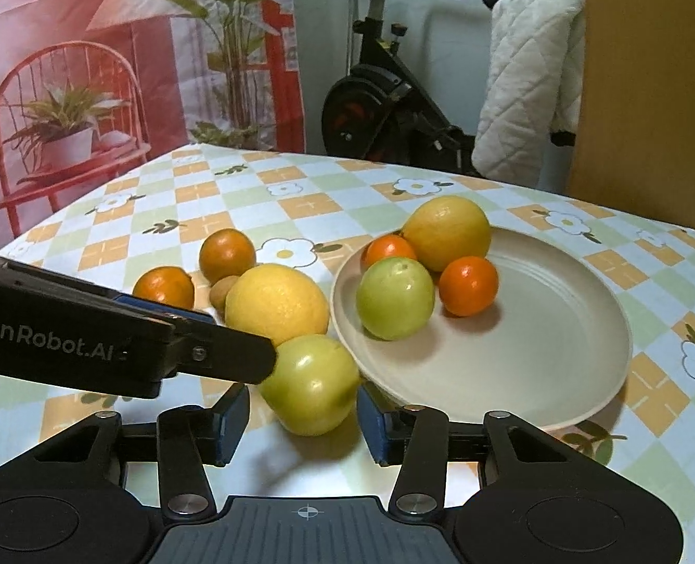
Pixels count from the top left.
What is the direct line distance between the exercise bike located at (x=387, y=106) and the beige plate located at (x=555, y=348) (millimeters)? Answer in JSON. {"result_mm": 1112}
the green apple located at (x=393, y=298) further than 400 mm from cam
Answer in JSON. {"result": false}
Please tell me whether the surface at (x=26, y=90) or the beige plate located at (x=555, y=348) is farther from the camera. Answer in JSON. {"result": "surface at (x=26, y=90)"}
